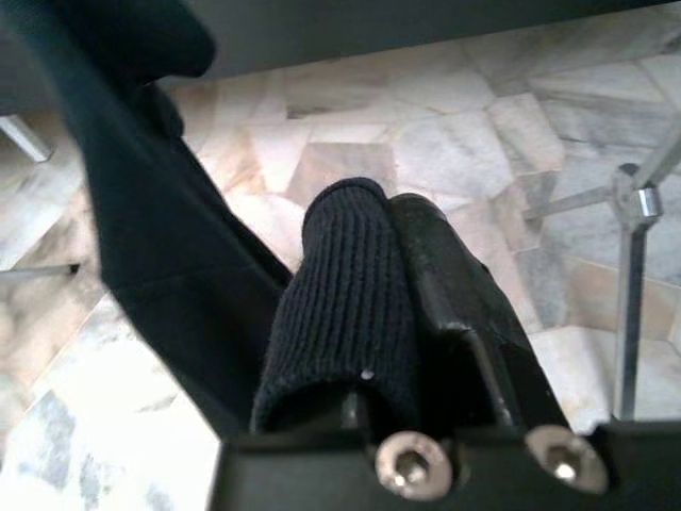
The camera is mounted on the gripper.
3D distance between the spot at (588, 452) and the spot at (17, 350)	1196 mm
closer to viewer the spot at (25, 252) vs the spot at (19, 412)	the spot at (19, 412)
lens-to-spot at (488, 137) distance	1101 mm
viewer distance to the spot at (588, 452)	59 mm
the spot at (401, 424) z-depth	71 mm
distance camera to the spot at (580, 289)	823 mm
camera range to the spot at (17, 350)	964 mm
